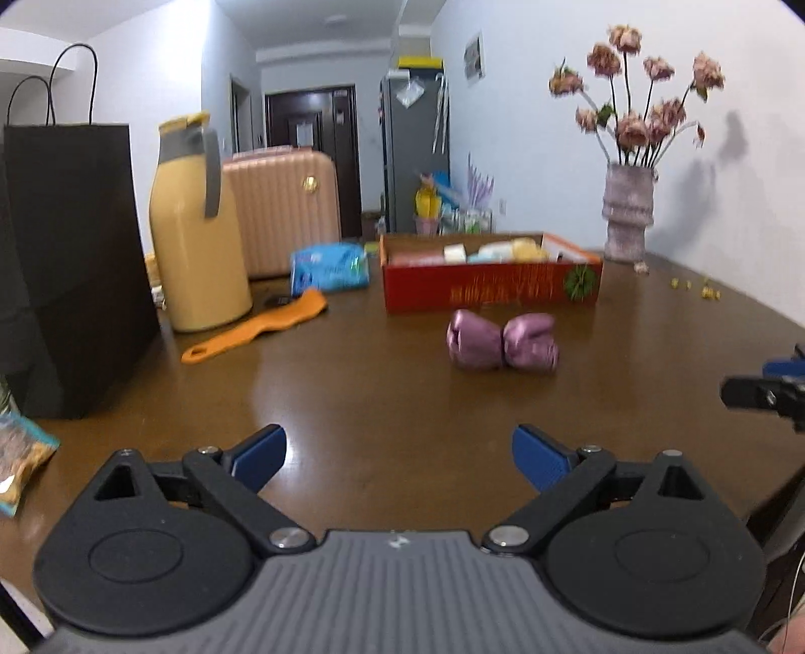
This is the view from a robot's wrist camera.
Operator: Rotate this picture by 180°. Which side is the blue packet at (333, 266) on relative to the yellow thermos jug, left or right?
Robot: left
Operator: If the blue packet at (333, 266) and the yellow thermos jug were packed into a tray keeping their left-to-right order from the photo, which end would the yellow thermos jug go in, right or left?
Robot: left
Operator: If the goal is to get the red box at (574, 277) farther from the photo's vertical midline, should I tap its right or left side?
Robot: left
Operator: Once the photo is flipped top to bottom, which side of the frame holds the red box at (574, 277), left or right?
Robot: right
